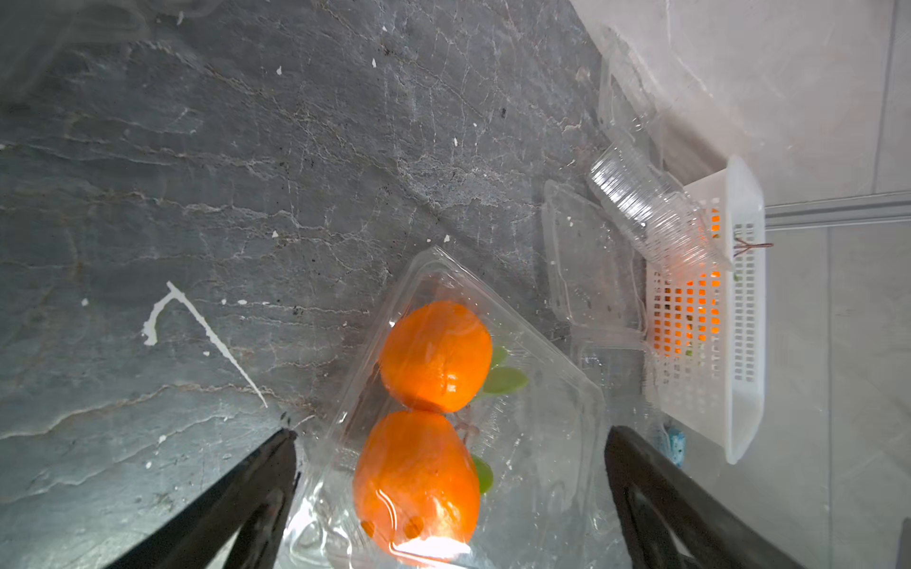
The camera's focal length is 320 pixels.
Compared with the fingertips, the oranges sit off to the side by 0.009m to the left.
Along the tool axis, the oranges sit beyond the tool tip by 0.059m.
Depth-wise, along the approach, the container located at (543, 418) lies in front of the fingers by 0.154m.
In the photo, the container is found to the right of the gripper.
